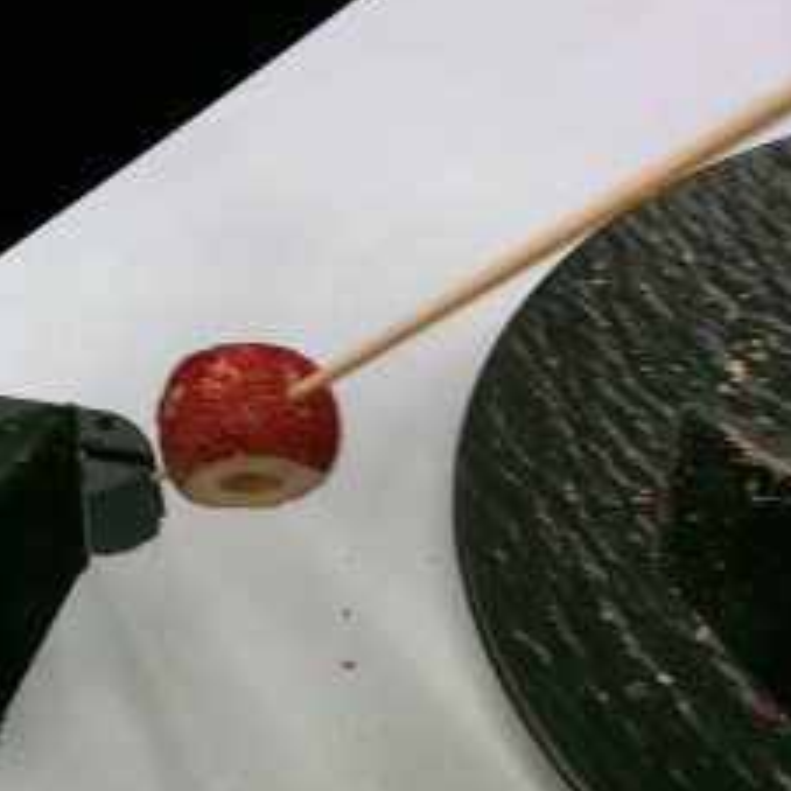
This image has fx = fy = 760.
If this image were displayed mirrored, would the fruit seen at column 250, row 446 show up on the right or left half? -> right
Which half of the picture would contain the fruit seen at column 250, row 446, left or right, after a flip that keeps the top and bottom edges where they are? -> right
